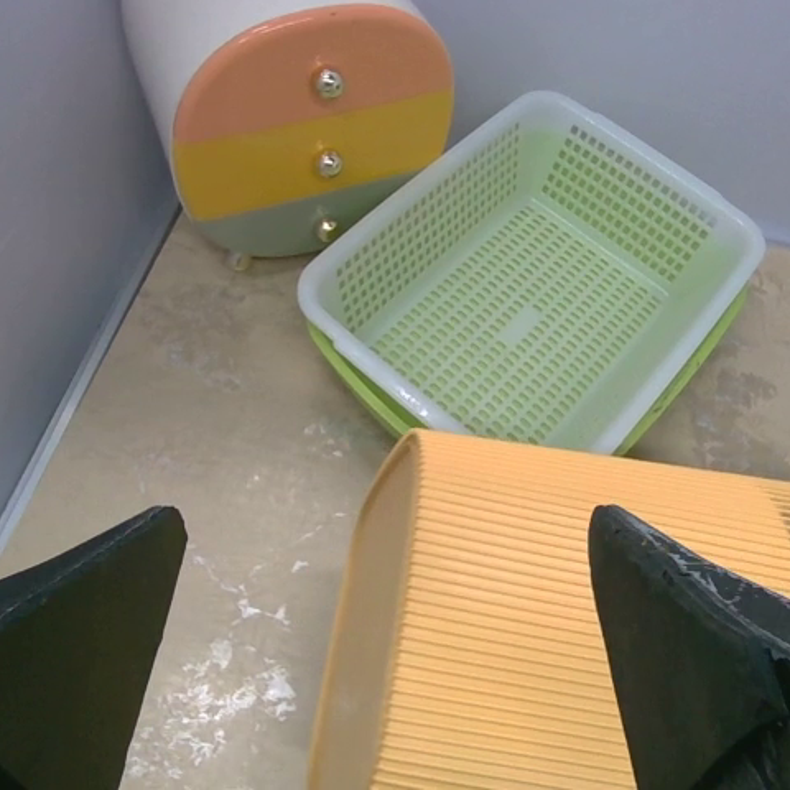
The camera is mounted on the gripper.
**gap between jaw tips and the yellow-orange ribbed plastic bin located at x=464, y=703? Answer in inches.**
8.0 inches

